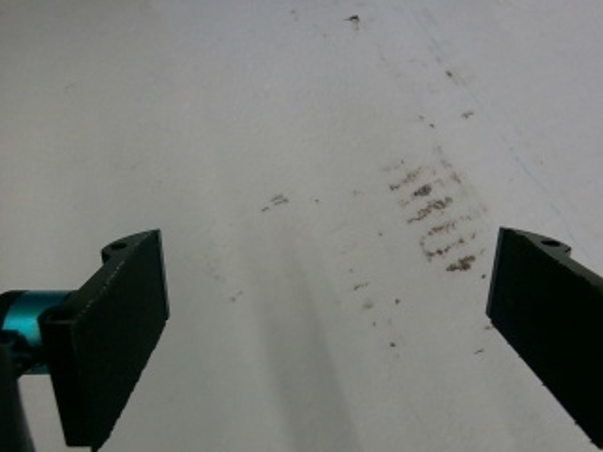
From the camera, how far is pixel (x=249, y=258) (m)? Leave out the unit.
0.222
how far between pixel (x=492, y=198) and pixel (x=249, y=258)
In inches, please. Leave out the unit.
5.5
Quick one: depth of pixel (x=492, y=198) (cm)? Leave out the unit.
23.2
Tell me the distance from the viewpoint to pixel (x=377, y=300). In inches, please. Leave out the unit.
8.4
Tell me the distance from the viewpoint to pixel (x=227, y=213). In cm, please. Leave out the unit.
23.2
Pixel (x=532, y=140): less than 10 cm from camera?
no
